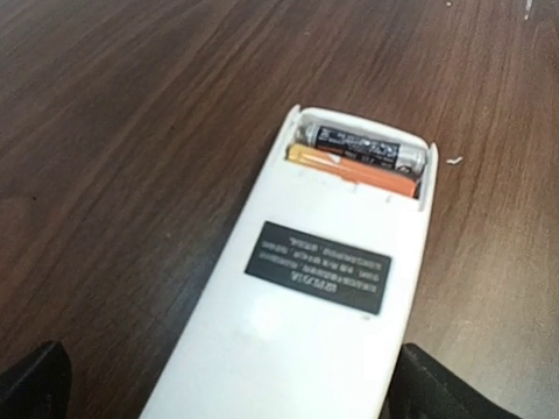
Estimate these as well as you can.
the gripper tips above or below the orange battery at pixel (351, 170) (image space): Below.
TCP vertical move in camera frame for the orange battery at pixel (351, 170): Up.
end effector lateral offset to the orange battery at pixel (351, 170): Right 1.5 inches.
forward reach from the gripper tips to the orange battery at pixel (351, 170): 1.8 inches.
